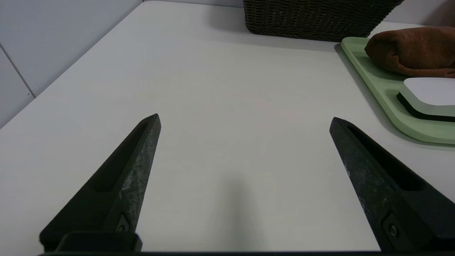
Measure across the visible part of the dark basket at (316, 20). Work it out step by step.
Actual span ≈ 24.1 cm
Edges: (245, 20), (381, 20)
Span in pixels = 381 - 245 = 136 px
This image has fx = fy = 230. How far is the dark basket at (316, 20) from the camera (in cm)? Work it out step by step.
Depth = focal length · actual span / span in pixels = 230 · 24.1 / 136 = 40.8 cm
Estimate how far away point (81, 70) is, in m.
0.319
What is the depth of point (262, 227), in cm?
17.6
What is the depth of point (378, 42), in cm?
36.2
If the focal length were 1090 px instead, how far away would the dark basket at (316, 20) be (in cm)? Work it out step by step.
Depth = focal length · actual span / span in pixels = 1090 · 24.1 / 136 = 193.2 cm
